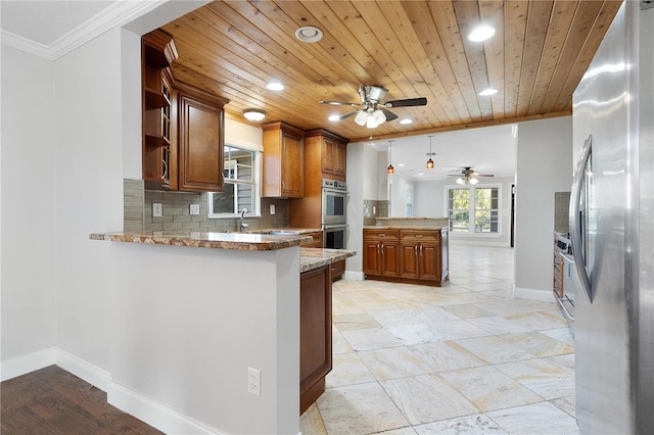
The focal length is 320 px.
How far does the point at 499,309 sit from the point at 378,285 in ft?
5.82

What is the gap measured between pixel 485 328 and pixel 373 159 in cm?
365

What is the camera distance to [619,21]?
1057mm

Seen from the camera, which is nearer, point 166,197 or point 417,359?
point 417,359

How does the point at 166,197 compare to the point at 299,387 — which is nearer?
the point at 299,387

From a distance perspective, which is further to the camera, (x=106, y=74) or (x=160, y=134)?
(x=160, y=134)

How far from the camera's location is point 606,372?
118 cm

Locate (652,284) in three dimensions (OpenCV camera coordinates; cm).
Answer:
(92, 19, 92)

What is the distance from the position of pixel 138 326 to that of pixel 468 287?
4.59 m

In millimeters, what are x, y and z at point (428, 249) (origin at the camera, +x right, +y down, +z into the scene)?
(1579, 500, 5039)

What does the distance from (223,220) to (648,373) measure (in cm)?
396

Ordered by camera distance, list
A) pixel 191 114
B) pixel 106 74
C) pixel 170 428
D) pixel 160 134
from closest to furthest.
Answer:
pixel 170 428, pixel 106 74, pixel 160 134, pixel 191 114

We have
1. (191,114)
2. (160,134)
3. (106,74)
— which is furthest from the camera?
(191,114)

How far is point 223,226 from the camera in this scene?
415cm

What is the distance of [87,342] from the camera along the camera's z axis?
2252mm

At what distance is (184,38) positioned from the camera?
2357mm

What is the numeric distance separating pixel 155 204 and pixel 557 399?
3660 mm

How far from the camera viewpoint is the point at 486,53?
263 cm

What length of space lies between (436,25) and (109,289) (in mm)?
2772

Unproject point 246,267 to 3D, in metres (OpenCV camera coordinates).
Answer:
(-0.37, 0.23, 1.49)

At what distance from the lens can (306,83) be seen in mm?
3195

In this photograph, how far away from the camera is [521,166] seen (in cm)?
439

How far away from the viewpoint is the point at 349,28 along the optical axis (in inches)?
88.5
